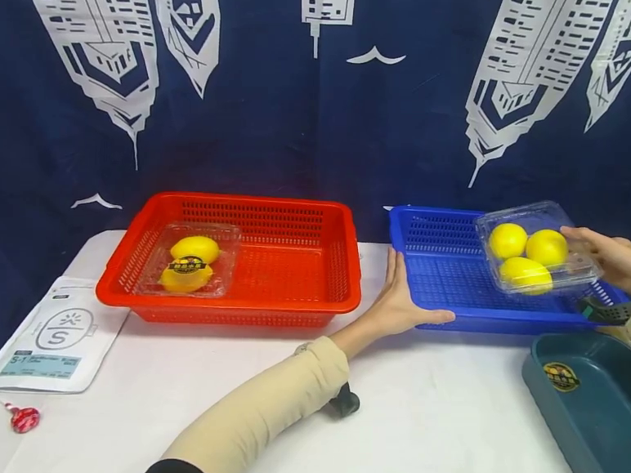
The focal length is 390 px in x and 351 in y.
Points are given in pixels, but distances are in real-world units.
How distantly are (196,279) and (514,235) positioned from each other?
0.50 metres

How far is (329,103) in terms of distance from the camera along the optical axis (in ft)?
1.84

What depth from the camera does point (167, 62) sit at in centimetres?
51.9

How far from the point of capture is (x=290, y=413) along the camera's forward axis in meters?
0.41

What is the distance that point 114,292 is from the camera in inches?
20.71

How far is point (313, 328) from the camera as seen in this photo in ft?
1.96

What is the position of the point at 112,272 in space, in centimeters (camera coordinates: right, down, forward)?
(-27.4, 5.4, 54.5)

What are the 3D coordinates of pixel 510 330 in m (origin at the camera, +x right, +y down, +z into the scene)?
(0.324, 0.173, 0.634)

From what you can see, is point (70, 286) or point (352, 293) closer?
point (352, 293)

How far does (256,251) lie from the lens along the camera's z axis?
29.13 inches

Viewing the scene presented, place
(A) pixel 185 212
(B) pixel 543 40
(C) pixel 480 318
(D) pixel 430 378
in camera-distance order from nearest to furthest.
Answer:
(B) pixel 543 40, (D) pixel 430 378, (C) pixel 480 318, (A) pixel 185 212

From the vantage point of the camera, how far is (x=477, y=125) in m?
0.59

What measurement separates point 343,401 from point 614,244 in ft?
1.34

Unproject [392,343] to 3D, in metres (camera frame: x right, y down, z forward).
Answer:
(0.120, 0.185, 0.607)

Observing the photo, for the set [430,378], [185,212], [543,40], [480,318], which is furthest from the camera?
[185,212]

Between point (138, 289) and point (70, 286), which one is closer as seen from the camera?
point (138, 289)

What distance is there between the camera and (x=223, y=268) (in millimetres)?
627

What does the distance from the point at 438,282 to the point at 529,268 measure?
0.19 metres

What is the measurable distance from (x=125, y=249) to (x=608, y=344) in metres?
0.74

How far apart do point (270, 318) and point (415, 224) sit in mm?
340

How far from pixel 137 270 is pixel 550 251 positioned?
607 millimetres

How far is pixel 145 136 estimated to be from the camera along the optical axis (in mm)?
608
